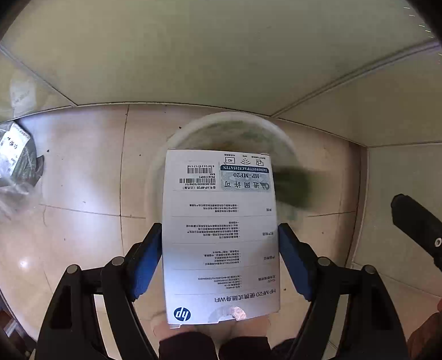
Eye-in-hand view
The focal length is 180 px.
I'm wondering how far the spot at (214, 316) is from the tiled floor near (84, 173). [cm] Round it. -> Approximately 32 cm
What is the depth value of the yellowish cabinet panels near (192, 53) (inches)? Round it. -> Approximately 6 in
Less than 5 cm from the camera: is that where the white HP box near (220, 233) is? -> No
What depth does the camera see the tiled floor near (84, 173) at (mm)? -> Approximately 256 mm
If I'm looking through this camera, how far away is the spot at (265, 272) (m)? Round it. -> Approximately 0.09 m
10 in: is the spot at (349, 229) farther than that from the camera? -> Yes
